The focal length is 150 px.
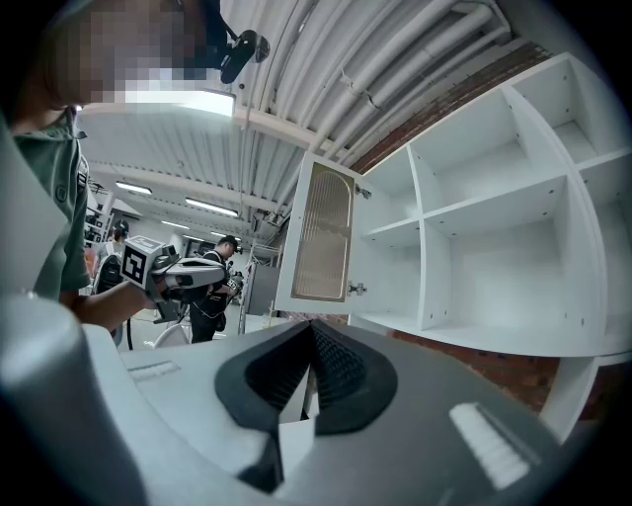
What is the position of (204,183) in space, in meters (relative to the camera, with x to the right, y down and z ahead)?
(-2.356, -1.430, 2.600)

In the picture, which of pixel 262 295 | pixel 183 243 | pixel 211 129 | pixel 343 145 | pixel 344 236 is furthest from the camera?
pixel 183 243

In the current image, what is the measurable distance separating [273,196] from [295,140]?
182.0 centimetres

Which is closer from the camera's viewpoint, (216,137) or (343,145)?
(343,145)

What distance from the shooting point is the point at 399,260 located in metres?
0.675

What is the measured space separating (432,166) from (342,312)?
0.746 meters

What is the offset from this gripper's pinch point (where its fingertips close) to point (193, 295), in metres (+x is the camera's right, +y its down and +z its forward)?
(-0.234, 0.037, 0.132)

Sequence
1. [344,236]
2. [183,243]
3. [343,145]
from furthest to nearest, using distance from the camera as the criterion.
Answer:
[183,243], [343,145], [344,236]

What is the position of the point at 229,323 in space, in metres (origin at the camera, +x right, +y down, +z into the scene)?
(-2.253, 1.932, 3.378)

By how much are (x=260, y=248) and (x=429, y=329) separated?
12.516ft

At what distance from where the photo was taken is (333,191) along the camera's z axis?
0.613 m

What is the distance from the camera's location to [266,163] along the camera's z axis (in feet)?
6.701

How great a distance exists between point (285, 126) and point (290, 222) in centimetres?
140.7

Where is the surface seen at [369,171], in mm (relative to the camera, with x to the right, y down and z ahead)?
(266, -384, 654)

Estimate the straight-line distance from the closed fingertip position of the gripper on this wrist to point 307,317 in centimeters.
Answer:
175.9

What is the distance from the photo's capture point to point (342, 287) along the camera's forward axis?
57.4 centimetres

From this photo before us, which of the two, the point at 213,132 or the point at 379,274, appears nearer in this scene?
the point at 379,274

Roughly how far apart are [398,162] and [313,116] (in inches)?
49.84

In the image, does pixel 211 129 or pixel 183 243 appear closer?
pixel 211 129

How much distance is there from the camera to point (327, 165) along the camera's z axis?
622 millimetres

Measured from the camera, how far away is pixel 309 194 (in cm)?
56.7

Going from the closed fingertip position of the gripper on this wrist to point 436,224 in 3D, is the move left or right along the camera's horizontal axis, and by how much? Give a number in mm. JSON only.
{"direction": "right", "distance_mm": 397}

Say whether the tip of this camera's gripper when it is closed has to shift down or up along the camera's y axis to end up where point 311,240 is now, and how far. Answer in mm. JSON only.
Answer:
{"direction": "up", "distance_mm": 89}

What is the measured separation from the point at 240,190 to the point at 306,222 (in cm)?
278.7

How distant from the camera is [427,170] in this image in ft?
1.574

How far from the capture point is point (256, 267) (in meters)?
2.571

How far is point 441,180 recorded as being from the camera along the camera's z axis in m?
0.519
